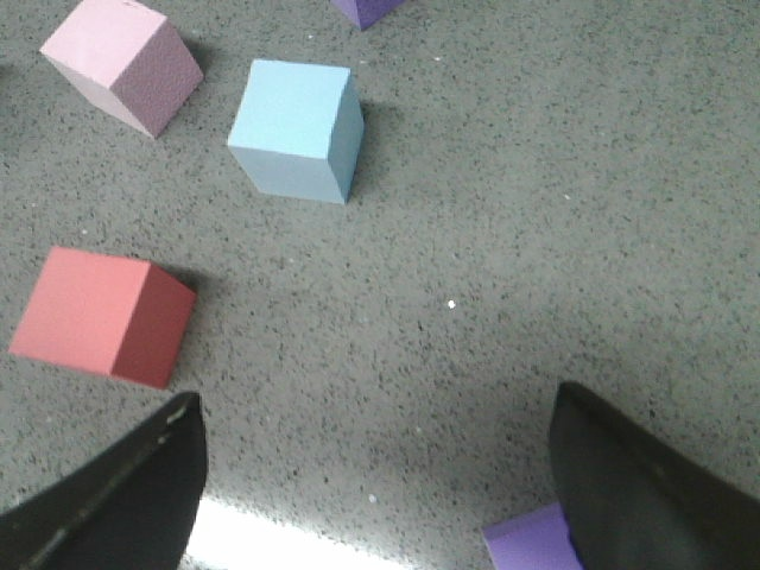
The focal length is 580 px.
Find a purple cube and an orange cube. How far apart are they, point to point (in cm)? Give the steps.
Purple cube: at (531, 540), depth ≈ 24.9 cm
Orange cube: at (107, 315), depth ≈ 30.7 cm
Difference in the image plane ≈ 22.5 cm
Depth difference = 30.7 − 24.9 = 5.8 cm
Total distance = √(difference in the image plane² + depth difference²) = √(22.5² + 5.8²) = 23.2 cm
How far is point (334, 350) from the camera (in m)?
0.35
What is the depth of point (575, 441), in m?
0.10
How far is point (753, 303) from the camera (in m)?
0.33
